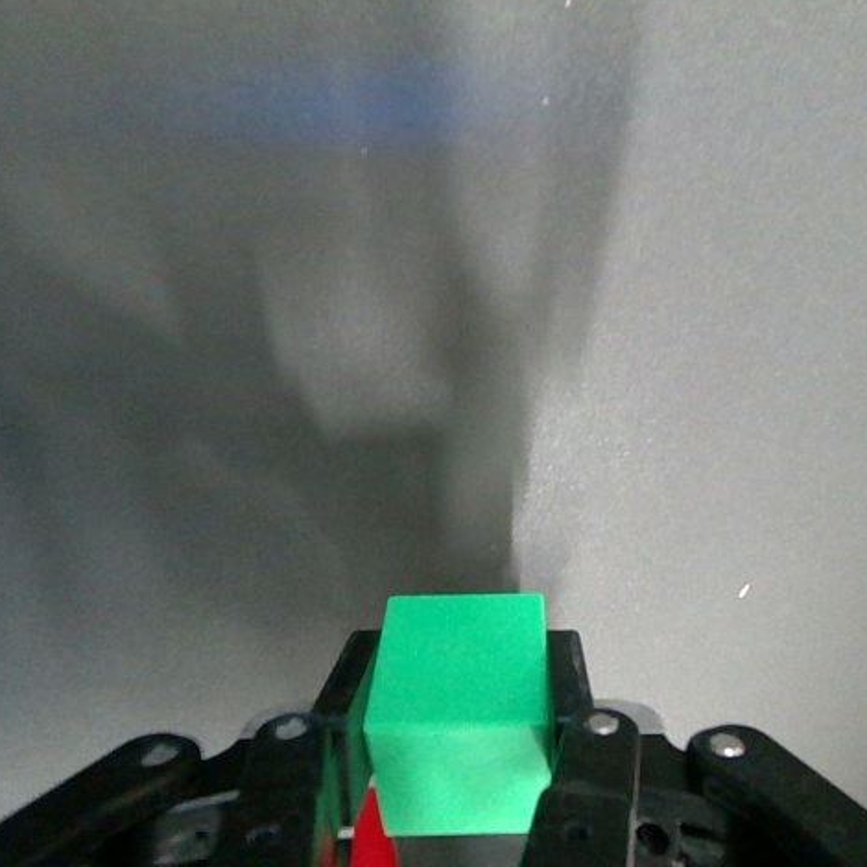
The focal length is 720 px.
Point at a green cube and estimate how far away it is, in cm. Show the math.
Pixel: (458, 711)
Endpoints: (365, 718), (550, 712)
Apparent size = sqrt((550 - 365)^2 + (718 - 712)^2) = 185 px
Physical size ≈ 3.4 cm
Distance from the camera = focal length * physical size / apparent size = 720 * 3.4 / 185 = 13.2 cm
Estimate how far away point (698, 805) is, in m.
0.105
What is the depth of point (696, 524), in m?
0.186
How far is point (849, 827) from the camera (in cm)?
9.1
